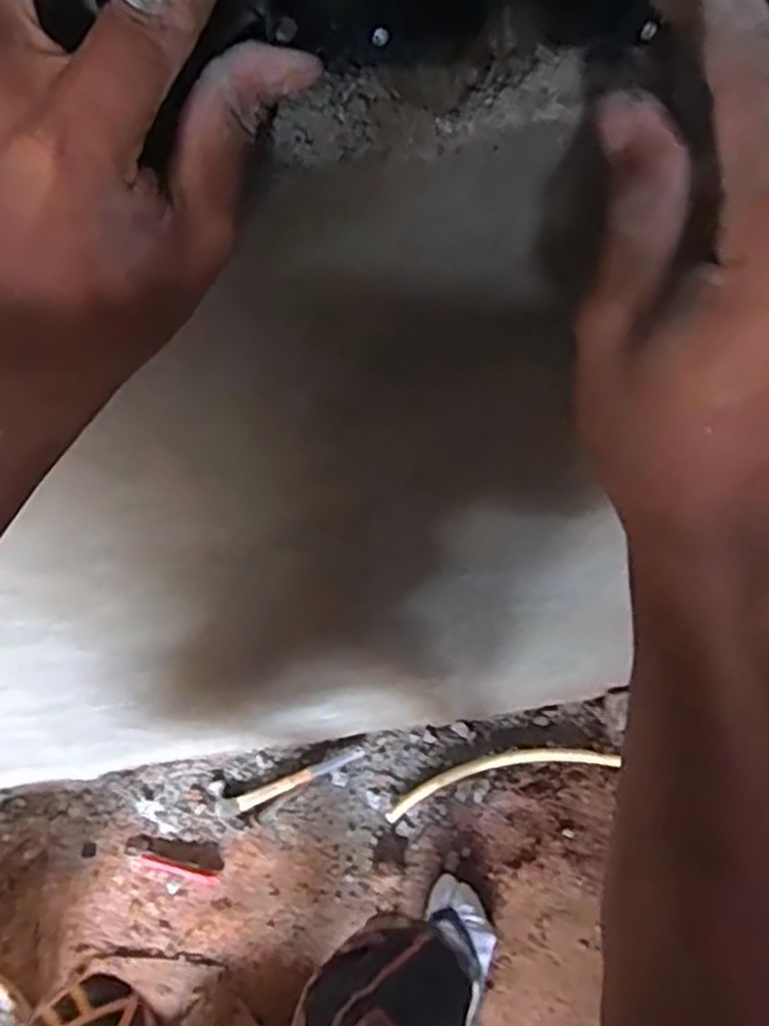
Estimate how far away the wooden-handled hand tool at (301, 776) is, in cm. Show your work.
Edge pixels: (237, 807), (365, 751)
Actual span parallel to the image plane ≈ 24.2 cm
Span in pixels = √((365 - 237)² + (807 - 751)²) = 140 px
Focal length ≈ 770 px
Depth = focal length · actual span / span in pixels = 770 · 24.2 / 140 = 133.1 cm
